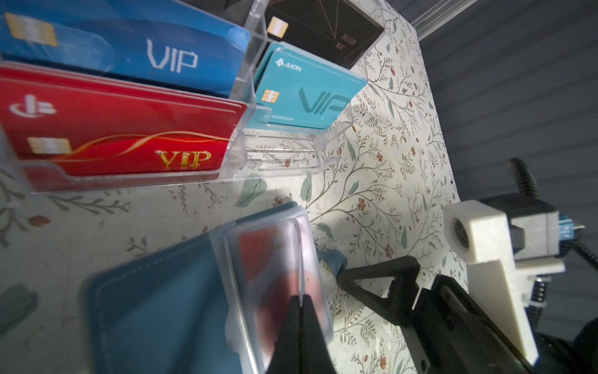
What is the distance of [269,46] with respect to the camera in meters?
0.113

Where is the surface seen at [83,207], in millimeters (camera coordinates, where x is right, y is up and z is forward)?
(-113, -10, 110)

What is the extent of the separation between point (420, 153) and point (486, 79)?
29.9cm

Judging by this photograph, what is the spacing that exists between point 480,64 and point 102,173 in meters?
0.740

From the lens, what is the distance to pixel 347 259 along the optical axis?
0.753 ft

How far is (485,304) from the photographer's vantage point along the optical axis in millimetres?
144

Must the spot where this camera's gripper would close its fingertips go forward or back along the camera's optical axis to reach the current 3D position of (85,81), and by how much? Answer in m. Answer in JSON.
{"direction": "back", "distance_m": 0.017}

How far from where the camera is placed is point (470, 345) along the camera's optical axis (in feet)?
0.432

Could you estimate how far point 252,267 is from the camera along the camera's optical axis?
0.436 feet

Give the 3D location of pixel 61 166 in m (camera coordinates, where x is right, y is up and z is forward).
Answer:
(-0.109, 0.009, 0.096)

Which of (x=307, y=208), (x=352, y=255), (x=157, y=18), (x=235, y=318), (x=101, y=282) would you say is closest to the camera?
(x=157, y=18)

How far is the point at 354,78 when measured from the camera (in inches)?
6.23

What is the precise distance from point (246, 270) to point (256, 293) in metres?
0.015

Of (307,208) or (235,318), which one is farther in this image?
(307,208)

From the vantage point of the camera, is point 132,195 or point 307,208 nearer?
point 132,195

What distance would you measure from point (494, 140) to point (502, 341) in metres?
0.551

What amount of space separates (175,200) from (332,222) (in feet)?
0.490

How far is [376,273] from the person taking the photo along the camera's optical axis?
20.2cm

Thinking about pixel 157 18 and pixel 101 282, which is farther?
pixel 101 282

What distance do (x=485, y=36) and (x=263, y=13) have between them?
0.663 meters

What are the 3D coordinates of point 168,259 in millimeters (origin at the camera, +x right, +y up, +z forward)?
(-77, -40, 124)

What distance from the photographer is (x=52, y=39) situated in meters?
0.078

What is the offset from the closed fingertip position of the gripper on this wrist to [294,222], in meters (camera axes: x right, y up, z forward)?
(-0.003, 0.027, 0.061)

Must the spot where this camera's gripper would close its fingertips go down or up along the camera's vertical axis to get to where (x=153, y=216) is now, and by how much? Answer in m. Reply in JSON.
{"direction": "up", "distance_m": 0.034}

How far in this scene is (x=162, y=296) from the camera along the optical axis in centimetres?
11.8

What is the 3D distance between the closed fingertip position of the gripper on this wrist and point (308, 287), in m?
0.061

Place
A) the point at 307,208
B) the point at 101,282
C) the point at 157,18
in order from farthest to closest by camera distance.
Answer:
the point at 307,208, the point at 101,282, the point at 157,18
